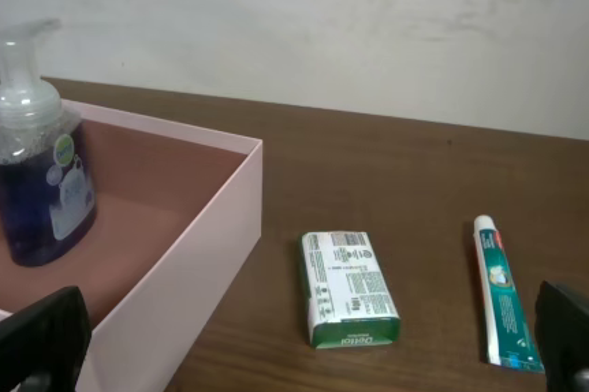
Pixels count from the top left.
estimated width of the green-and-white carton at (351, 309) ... 53 mm
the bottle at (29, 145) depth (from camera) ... 295 mm
